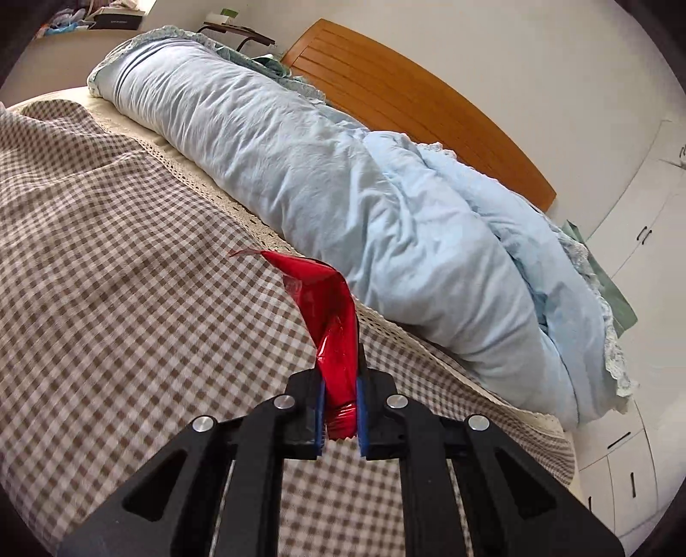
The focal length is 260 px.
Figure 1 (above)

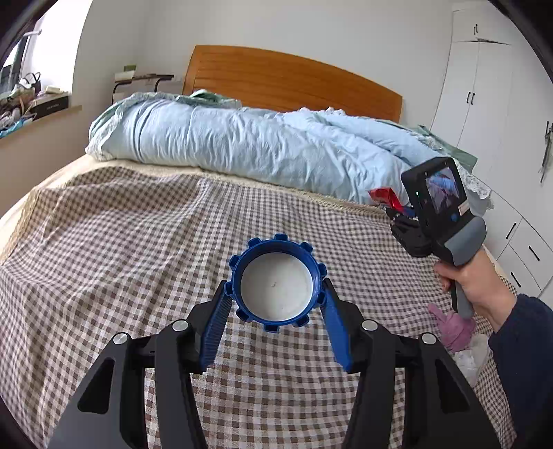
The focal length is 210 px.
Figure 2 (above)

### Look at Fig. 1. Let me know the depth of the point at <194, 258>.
Its depth is about 9 in.

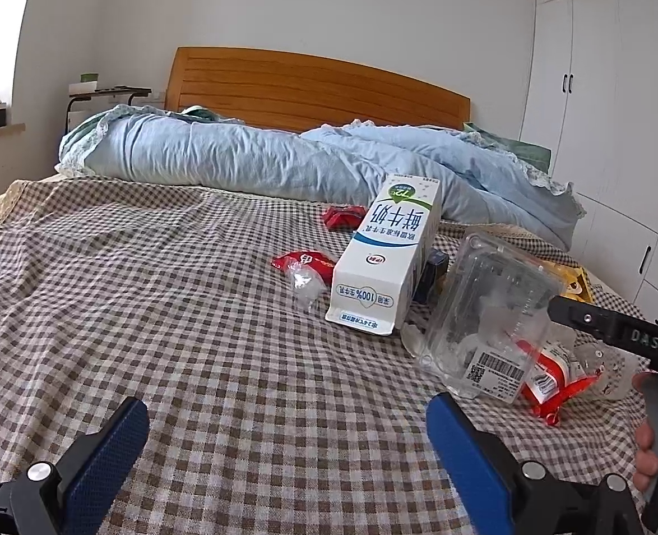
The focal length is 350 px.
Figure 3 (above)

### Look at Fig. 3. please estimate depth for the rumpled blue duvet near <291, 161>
Roughly 30 in from the viewpoint.

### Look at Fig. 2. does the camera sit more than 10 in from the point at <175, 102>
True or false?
True.

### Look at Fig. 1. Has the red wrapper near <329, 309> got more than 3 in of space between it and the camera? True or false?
True.

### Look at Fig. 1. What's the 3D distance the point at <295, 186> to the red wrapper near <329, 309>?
I get 7 in.

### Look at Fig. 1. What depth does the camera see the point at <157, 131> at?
Somewhere near 11 in.

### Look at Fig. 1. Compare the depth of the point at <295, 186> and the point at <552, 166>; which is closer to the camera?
That would be the point at <295, 186>.

